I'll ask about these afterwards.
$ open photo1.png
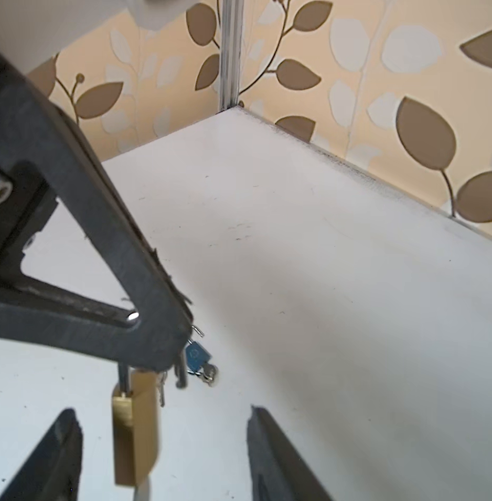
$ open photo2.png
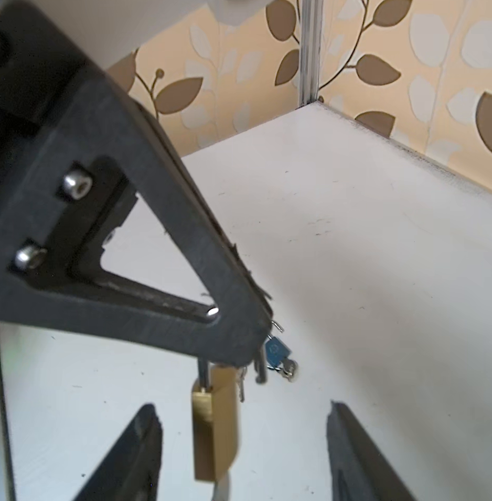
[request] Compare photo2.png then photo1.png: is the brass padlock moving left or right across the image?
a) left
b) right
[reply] a
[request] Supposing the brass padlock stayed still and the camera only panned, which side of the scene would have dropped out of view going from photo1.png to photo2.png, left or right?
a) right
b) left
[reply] a
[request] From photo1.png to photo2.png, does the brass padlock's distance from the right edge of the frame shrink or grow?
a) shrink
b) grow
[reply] a
